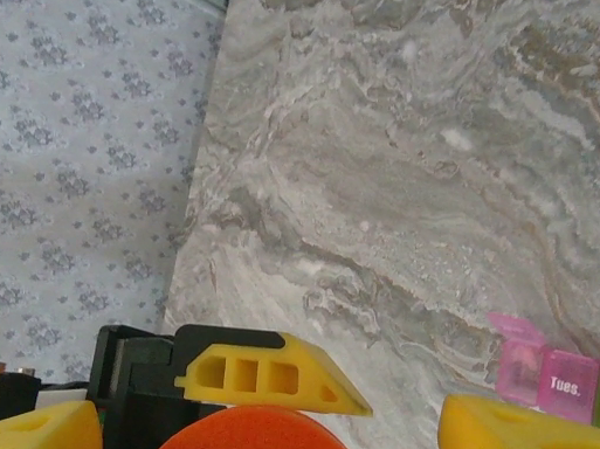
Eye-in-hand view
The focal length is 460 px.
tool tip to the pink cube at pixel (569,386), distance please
~27 centimetres
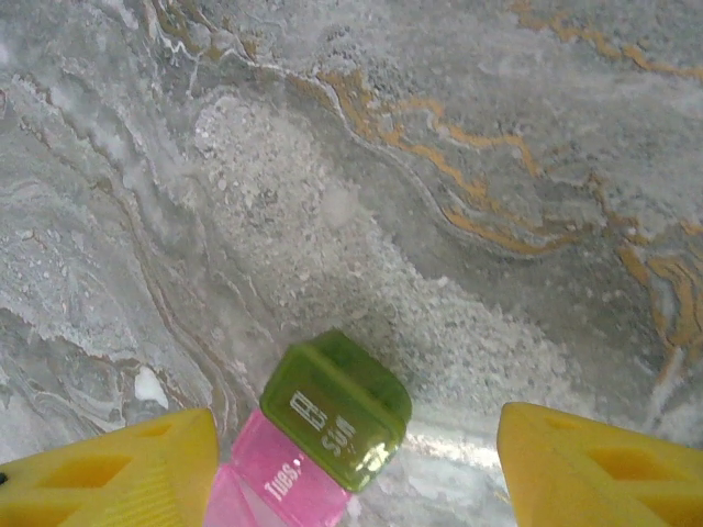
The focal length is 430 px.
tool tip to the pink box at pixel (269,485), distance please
~6 centimetres
